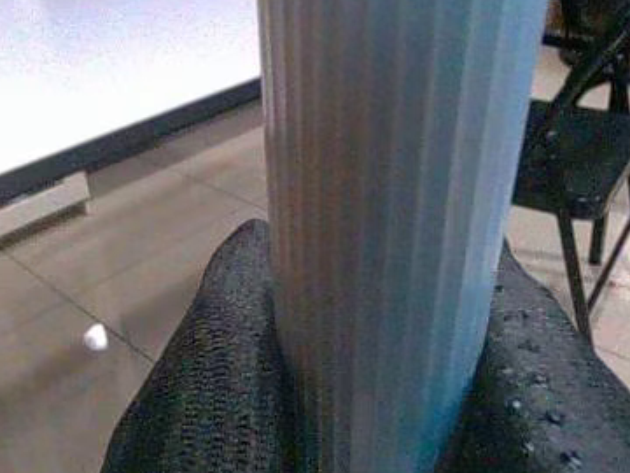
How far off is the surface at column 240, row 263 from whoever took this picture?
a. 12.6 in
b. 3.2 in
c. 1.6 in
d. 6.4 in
b.

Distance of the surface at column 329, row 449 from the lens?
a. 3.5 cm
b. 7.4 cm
b.

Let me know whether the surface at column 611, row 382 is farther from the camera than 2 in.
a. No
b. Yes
b.

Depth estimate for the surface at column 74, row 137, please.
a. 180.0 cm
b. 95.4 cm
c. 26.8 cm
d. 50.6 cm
d.

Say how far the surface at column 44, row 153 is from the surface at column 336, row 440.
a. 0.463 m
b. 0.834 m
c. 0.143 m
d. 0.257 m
a.

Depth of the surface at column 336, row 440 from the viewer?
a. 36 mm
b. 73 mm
b.

